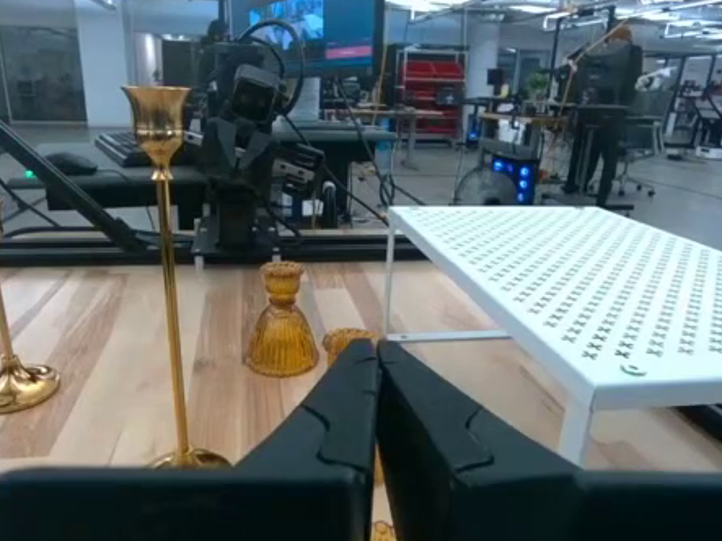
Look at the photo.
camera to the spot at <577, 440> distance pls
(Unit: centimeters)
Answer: It's about 22.1cm away.
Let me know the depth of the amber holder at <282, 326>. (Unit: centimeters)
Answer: Its depth is about 47.2cm.
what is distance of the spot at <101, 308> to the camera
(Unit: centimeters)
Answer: Roughly 57.3cm from the viewpoint.
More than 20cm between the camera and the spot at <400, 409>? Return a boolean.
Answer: False
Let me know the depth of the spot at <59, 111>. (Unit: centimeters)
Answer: About 411.0cm from the camera.
